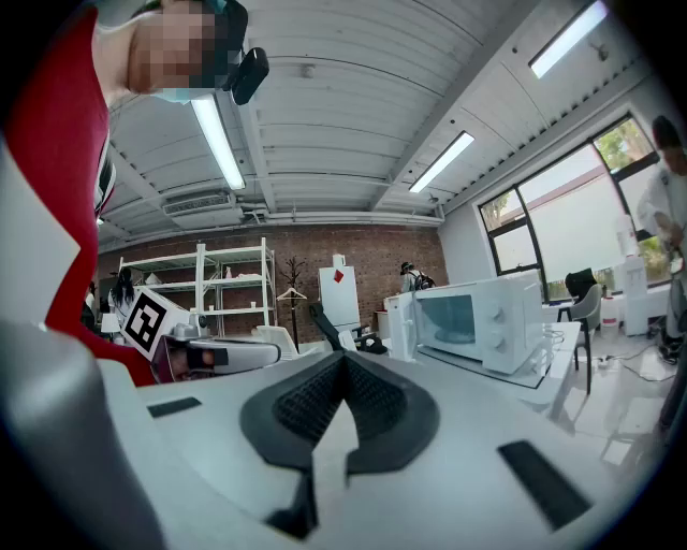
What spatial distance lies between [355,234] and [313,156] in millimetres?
1677

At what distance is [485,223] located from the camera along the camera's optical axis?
2.661 metres

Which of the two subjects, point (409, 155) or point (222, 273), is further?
point (222, 273)

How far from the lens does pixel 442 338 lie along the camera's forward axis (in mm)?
576

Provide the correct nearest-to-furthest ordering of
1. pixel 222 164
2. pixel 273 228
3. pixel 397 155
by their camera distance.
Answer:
1. pixel 222 164
2. pixel 397 155
3. pixel 273 228

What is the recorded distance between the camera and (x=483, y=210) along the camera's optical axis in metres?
2.652

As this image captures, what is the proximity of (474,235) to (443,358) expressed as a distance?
11.253ft

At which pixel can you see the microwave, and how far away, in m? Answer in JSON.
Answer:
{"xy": [484, 317], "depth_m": 0.355}

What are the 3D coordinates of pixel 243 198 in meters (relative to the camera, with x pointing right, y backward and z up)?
(-1.748, -2.373, 1.288)

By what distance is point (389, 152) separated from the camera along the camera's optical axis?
188.7 cm

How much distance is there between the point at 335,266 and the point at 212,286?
78.73 inches

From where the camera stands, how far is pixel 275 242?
283.4 cm

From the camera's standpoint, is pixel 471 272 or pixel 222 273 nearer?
pixel 222 273

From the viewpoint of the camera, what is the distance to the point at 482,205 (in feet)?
8.708

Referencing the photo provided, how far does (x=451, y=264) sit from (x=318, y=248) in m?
3.046

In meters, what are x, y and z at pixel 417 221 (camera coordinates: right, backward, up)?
(1.589, -3.317, 1.133)

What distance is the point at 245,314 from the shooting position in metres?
2.447

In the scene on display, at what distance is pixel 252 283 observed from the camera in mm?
2415
